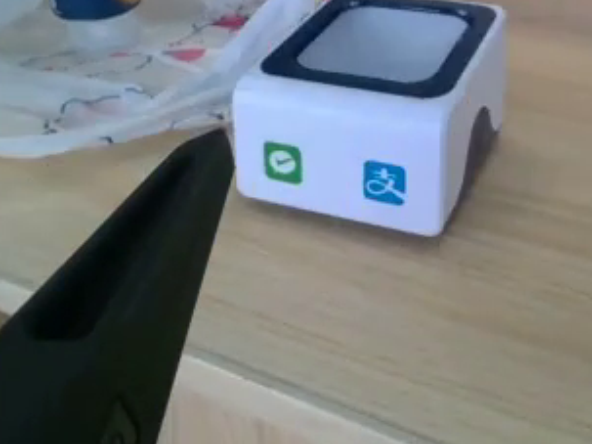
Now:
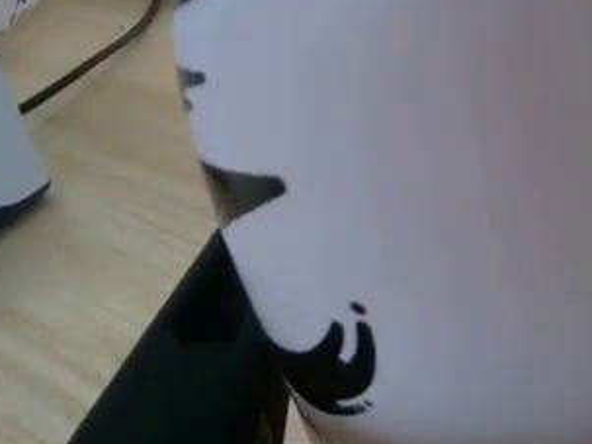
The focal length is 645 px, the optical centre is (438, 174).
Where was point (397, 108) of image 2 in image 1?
out of view
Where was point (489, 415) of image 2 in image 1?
out of view
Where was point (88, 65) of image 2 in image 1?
hidden
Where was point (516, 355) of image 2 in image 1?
out of view
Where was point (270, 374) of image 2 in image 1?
on the gripper
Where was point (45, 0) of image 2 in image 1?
hidden
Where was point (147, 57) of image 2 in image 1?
hidden
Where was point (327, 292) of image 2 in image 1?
out of view
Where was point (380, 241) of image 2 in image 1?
out of view
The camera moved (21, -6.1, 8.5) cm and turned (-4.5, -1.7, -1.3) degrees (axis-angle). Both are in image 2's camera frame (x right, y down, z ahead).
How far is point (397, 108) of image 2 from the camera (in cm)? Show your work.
In image 1: out of view, so can't triangulate
Estimated depth ≈ 5.3 cm
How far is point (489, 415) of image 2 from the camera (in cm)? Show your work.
In image 1: out of view, so can't triangulate
Estimated depth ≈ 6.8 cm
